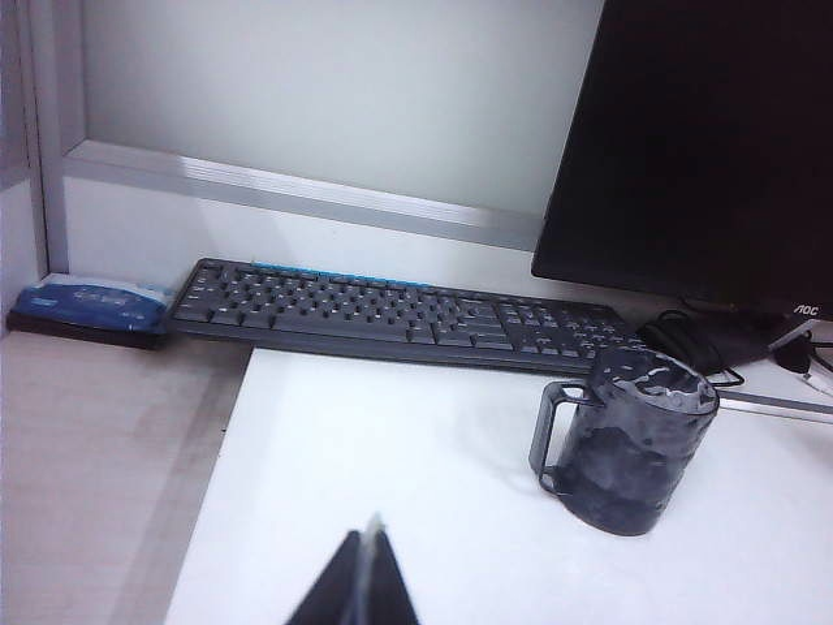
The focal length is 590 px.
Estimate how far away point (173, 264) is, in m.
0.602
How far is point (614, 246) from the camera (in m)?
0.535
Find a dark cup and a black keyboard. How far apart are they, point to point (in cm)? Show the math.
Dark cup: at (646, 409), depth ≈ 34.1 cm
Black keyboard: at (293, 309), depth ≈ 51.4 cm
Difference in the image plane ≈ 25.0 cm
Depth difference = 51.4 - 34.1 = 17.3 cm
Total distance = √(difference in the image plane² + depth difference²) = √(25.0² + 17.3²) = 30.4 cm
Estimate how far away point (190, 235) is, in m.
0.589
